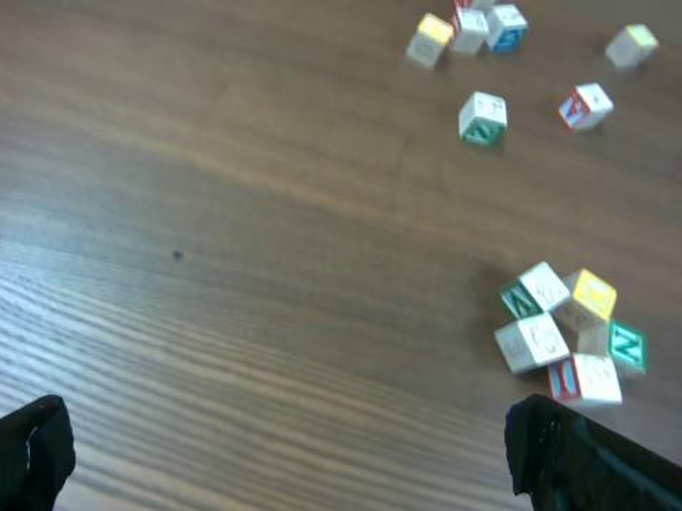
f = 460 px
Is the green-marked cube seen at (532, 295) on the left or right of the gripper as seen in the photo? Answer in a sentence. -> Horizontally, the green-marked cube seen at (532, 295) is offset from the gripper to the right.
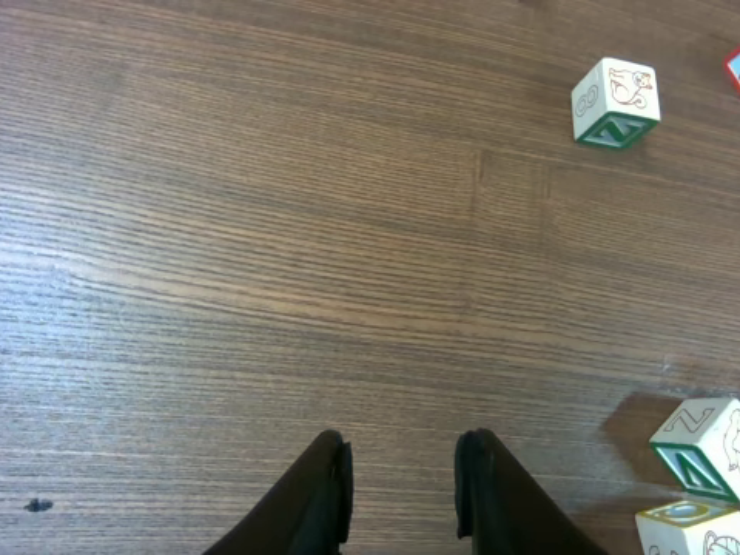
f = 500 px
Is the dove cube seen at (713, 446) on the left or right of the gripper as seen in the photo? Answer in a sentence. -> Horizontally, the dove cube seen at (713, 446) is offset from the gripper to the right.
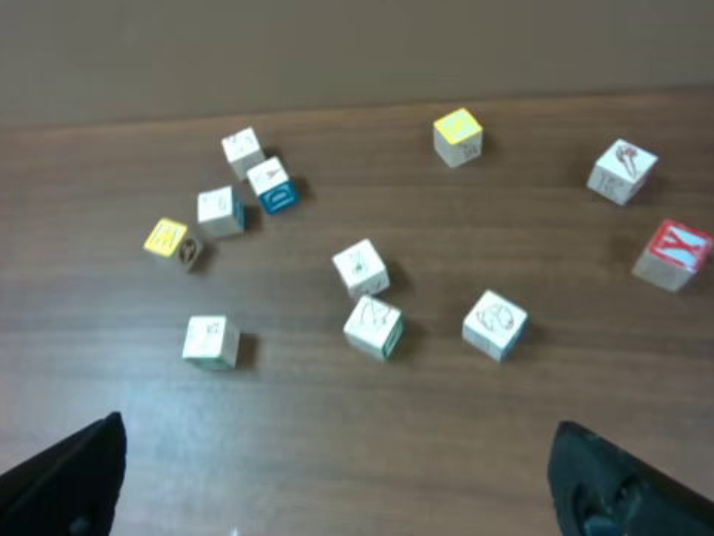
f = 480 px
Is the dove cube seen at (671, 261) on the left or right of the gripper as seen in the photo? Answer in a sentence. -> Horizontally, the dove cube seen at (671, 261) is offset from the gripper to the right.
